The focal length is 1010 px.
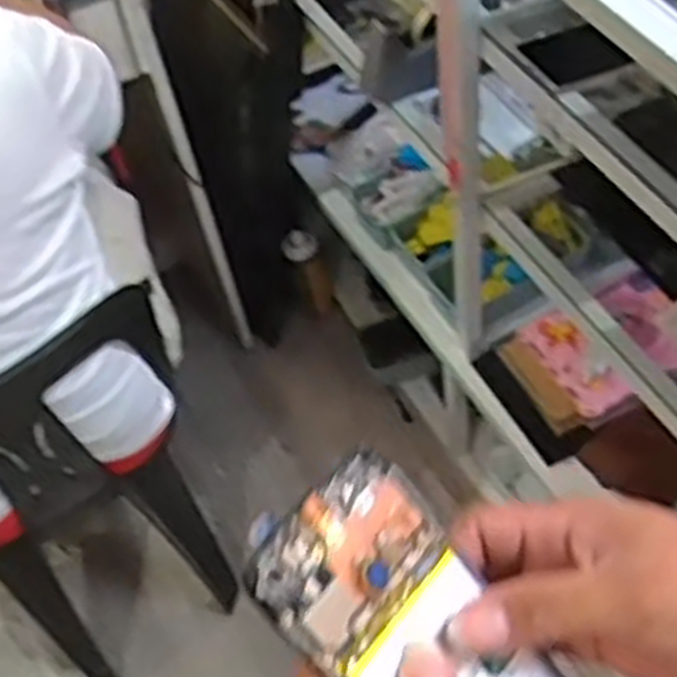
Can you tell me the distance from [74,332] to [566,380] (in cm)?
65.2

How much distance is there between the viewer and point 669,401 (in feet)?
3.45

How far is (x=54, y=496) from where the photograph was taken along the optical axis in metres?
1.21

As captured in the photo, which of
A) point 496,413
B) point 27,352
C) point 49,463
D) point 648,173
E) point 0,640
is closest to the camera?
point 648,173

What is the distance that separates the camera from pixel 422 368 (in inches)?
66.05

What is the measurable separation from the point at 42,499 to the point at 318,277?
2.403 feet

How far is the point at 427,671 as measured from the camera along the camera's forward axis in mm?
351

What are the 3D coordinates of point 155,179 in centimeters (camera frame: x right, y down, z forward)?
(-26.6, -23.2, 149.1)

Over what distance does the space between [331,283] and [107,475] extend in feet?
2.21

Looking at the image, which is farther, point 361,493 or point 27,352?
point 27,352

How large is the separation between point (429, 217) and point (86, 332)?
63.0cm

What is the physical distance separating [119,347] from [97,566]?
2.178 ft

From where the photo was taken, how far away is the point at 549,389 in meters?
1.36

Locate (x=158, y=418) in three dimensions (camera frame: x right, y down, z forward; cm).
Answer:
(-21.5, 9.6, 122.2)

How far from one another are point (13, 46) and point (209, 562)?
2.674 ft

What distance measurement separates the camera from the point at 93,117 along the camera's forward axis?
1068 mm

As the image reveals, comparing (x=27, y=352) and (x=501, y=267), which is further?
(x=501, y=267)

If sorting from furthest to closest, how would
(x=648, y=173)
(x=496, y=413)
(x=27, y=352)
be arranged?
(x=496, y=413), (x=27, y=352), (x=648, y=173)

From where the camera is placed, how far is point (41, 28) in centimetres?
97.9

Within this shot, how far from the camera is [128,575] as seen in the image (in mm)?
1636

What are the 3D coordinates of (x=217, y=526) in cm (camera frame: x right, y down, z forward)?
(-19.6, 30.7, 165.5)

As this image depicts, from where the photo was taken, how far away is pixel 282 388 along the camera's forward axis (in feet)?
5.96

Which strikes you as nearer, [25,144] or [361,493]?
[361,493]
